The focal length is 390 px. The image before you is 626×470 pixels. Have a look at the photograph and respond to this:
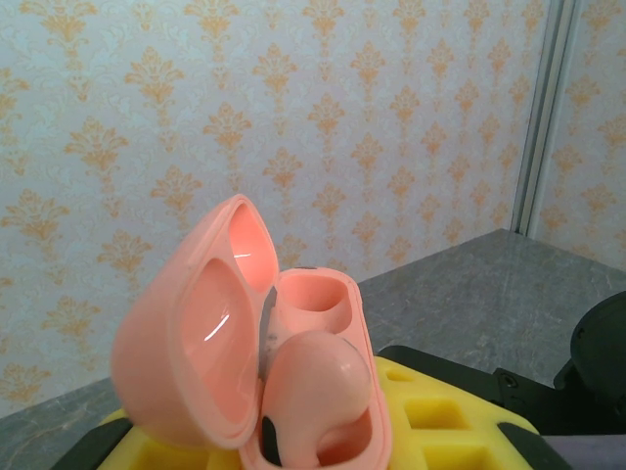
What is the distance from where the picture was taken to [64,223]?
407 millimetres

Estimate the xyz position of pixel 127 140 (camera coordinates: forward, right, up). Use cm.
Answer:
(41.3, -19.5, 10.3)

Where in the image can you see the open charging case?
(196, 333)

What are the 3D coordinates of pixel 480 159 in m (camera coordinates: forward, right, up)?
(0.726, 0.327, 0.145)

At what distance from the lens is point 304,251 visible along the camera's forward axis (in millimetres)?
584

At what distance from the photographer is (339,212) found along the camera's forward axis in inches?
23.43

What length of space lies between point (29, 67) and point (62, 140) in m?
0.068

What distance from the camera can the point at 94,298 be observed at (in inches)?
17.64

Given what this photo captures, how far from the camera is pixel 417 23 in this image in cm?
55.0

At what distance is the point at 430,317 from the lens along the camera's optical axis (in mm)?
565

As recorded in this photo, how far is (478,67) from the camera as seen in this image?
25.30 inches

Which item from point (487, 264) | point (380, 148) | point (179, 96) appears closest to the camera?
point (179, 96)

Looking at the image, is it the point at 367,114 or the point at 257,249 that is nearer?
the point at 257,249

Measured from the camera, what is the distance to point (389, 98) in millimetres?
571

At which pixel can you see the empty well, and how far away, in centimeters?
(315, 294), 9.4 centimeters

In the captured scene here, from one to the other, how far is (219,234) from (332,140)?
0.496 metres

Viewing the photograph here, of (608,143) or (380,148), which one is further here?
(608,143)

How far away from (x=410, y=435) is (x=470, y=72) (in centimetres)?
70.3

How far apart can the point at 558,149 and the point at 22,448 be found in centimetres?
95.1
